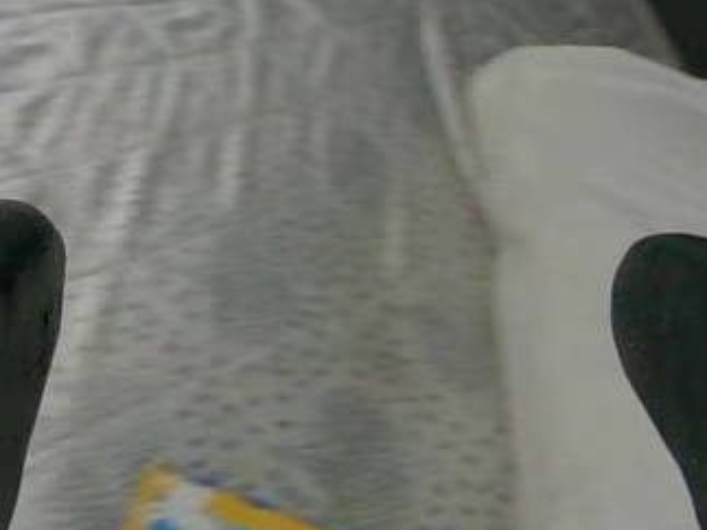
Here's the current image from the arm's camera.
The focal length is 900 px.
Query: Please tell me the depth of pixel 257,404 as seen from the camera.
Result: 55.6cm
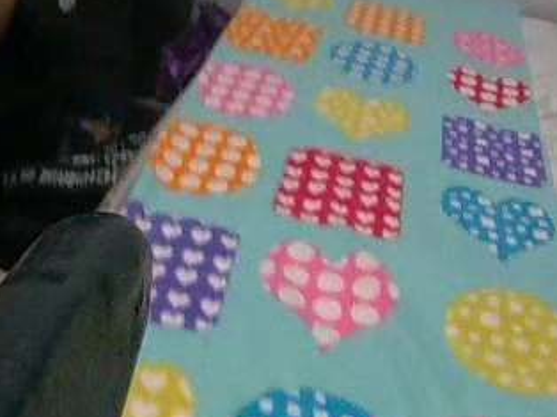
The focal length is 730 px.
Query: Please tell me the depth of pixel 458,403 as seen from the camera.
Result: 56.8cm
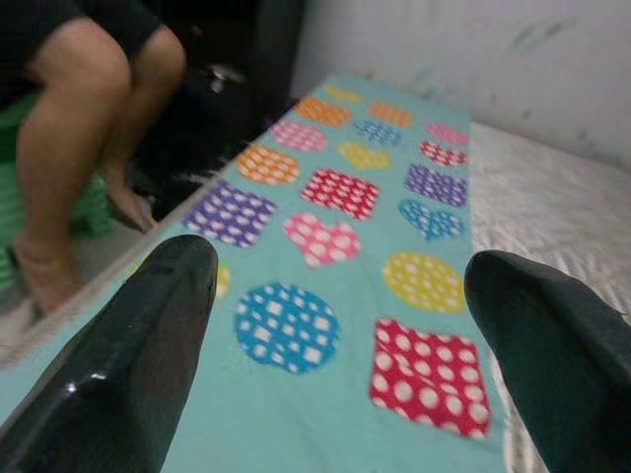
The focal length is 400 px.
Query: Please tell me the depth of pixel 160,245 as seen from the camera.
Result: 9.2cm
